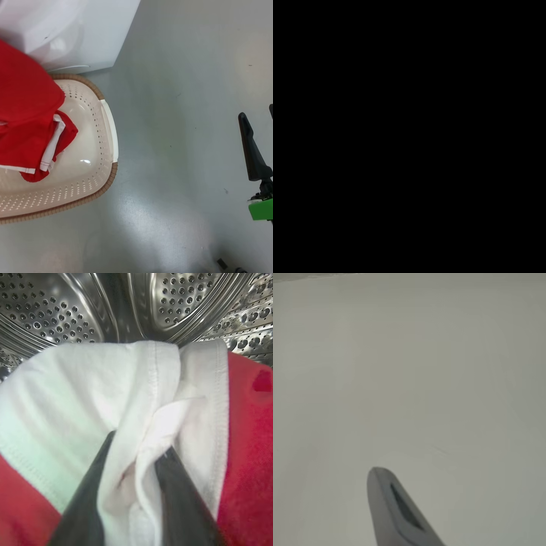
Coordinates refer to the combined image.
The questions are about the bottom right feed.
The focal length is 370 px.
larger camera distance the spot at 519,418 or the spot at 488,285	spot at 488,285
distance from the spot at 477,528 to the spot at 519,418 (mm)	225
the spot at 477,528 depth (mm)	509
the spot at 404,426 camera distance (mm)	631
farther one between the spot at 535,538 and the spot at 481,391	spot at 481,391
